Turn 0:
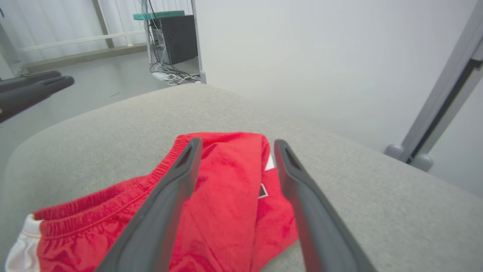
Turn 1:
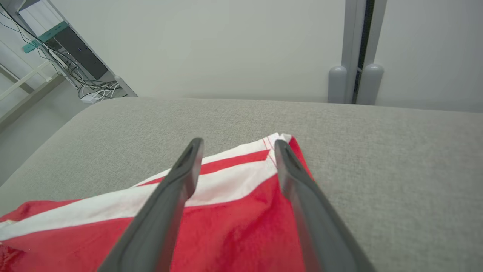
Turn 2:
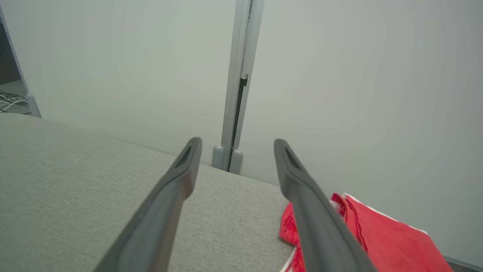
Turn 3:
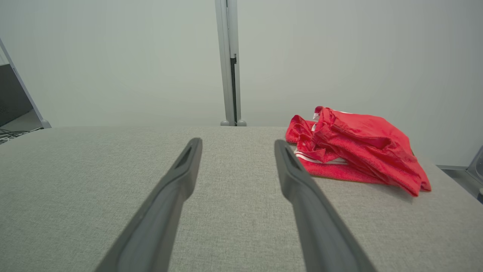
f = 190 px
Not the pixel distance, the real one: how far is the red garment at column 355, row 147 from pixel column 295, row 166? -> 23.3 cm
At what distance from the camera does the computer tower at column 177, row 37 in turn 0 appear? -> 203.4 cm
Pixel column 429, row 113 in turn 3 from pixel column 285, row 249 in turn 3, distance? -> 81.6 cm
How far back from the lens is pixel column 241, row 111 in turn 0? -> 42.5 cm
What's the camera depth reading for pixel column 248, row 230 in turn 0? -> 15.1 cm
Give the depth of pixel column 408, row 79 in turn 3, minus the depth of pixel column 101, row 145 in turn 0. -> 30.2 cm
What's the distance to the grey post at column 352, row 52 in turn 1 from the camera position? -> 39.4 cm
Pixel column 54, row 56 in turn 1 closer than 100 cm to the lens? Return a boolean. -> false
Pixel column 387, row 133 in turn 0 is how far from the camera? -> 52.4 cm
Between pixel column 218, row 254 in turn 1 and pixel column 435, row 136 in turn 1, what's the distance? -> 20.4 cm
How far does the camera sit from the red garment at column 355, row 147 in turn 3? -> 27.3 cm
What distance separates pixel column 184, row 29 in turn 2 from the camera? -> 52.4 cm
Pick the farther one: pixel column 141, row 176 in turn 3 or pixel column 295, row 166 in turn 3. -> pixel column 141, row 176 in turn 3
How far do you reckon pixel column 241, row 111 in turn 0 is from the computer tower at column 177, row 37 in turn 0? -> 202.7 cm
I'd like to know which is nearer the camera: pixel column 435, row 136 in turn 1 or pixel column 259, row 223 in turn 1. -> pixel column 259, row 223 in turn 1
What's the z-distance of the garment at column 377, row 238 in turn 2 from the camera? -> 20.5 cm
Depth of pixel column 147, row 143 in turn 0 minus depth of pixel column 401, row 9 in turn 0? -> -8.9 cm
